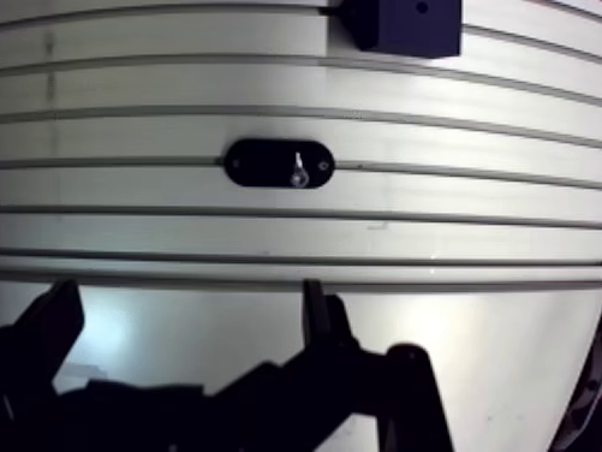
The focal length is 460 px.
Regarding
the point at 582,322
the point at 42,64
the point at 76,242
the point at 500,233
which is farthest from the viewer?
the point at 582,322

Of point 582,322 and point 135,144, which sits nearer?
point 135,144

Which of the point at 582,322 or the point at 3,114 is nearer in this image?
the point at 3,114

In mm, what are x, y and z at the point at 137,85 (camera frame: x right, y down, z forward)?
(-155, -136, 409)

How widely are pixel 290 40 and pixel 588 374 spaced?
23.17 inches

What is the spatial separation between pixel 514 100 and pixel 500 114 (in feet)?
0.081

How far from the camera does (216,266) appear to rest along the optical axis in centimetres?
47.0

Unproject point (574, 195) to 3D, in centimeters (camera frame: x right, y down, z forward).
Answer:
(32.7, -3.8, 47.8)

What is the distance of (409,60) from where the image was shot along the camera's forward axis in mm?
422

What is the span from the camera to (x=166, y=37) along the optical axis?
1.305 ft

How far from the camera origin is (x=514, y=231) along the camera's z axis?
1.593 feet

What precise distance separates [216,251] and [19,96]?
268mm

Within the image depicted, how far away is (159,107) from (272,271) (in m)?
0.201

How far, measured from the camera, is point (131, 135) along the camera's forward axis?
42.2 centimetres

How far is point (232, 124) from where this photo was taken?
1.406 feet

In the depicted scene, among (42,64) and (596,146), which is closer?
(42,64)

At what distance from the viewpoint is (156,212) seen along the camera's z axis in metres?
0.451

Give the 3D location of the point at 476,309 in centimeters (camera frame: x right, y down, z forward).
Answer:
(20.4, 9.5, 50.0)

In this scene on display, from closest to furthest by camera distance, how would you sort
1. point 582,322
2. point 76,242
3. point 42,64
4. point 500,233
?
point 42,64 < point 76,242 < point 500,233 < point 582,322

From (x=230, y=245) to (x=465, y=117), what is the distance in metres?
0.275

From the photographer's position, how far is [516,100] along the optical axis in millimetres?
441

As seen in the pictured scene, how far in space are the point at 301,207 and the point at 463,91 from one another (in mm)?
205

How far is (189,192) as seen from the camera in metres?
0.444
